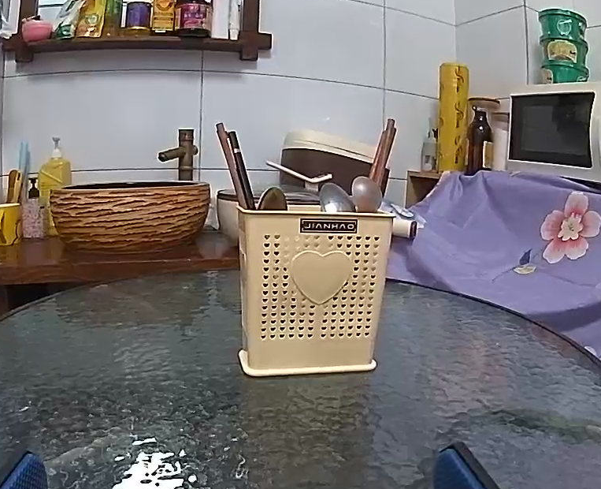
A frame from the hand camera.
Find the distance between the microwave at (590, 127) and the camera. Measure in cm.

97.7cm.

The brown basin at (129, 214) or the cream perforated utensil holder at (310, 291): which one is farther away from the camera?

The brown basin.

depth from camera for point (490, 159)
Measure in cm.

133.1cm.

